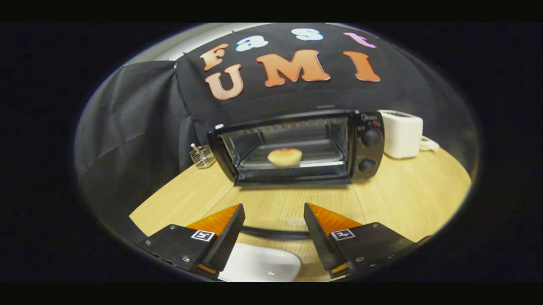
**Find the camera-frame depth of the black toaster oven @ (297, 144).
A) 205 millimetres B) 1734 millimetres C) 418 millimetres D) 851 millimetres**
C) 418 millimetres

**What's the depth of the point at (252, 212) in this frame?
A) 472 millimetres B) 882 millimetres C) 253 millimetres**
C) 253 millimetres

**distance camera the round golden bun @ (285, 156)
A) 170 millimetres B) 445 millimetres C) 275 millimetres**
C) 275 millimetres

